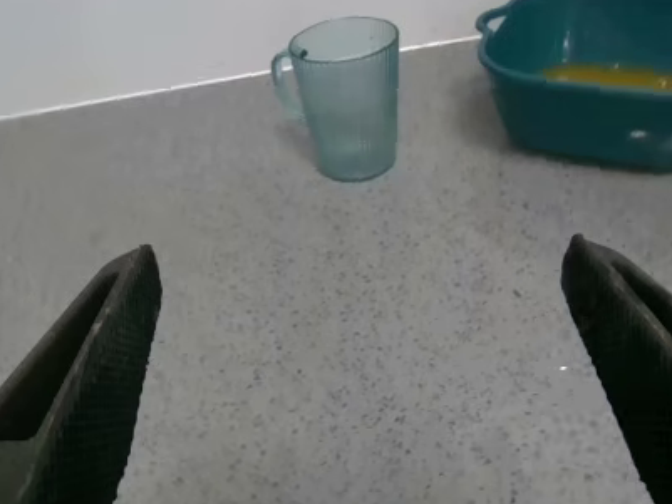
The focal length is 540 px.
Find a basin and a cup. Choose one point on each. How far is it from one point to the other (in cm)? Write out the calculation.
Basin: pixel (635, 124), depth ≈ 36.9 cm
Cup: pixel (349, 97), depth ≈ 40.1 cm
Offset in the image plane ≈ 19.7 cm
Depth offset = 40.1 − 36.9 = 3.2 cm
Distance = √(offset in the image plane² + depth offset²) = √(19.7² + 3.2²) = 20.0 cm
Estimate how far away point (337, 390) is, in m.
0.315
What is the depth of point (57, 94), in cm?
64.8
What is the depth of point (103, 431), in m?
0.088
